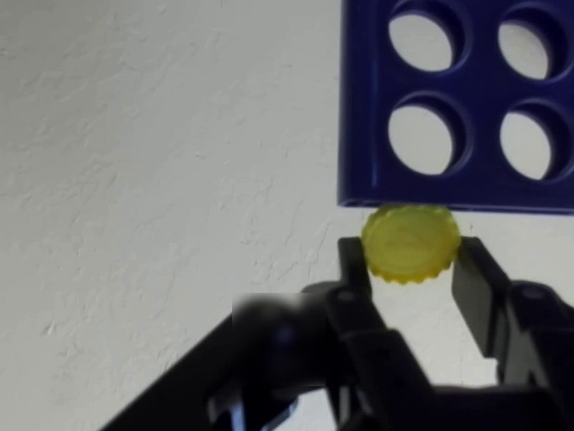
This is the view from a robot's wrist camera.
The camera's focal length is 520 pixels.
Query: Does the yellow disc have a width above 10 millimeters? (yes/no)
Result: Yes.
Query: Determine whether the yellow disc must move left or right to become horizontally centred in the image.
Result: Left.
